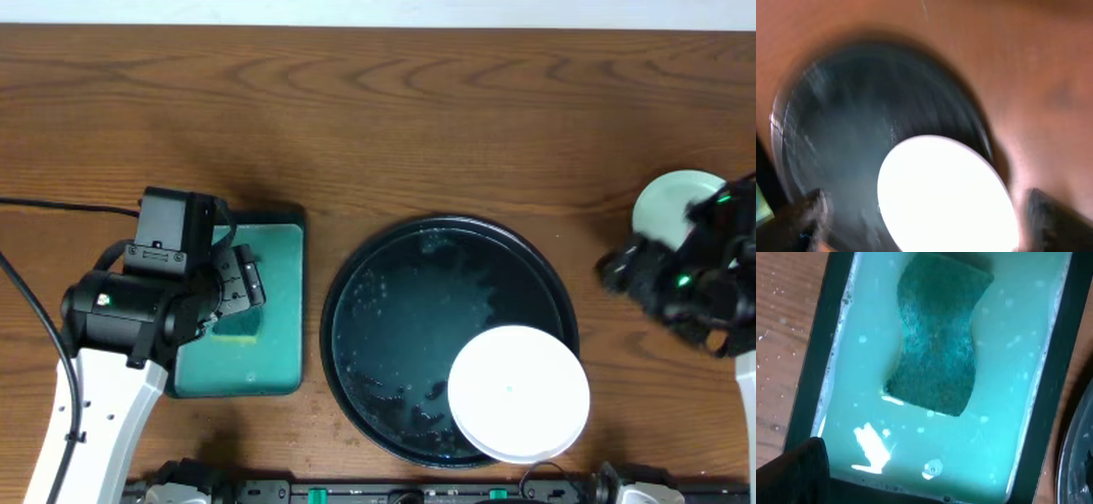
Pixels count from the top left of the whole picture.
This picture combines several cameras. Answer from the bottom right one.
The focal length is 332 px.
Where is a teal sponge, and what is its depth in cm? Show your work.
Position in the image: (935, 331)
Edge pixels: (922, 406), (949, 257)
Size in the image = √((949 − 922)² + (406 − 257)²) = 151 px
Real size ≈ 11.7 cm
Depth = focal length × real size ÷ size in the image = 332 × 11.7 ÷ 151 = 25.7 cm
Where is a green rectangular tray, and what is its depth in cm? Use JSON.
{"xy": [834, 307], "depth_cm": 26.1}
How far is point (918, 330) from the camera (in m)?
0.250
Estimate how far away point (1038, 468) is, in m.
0.280
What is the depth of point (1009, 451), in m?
0.280
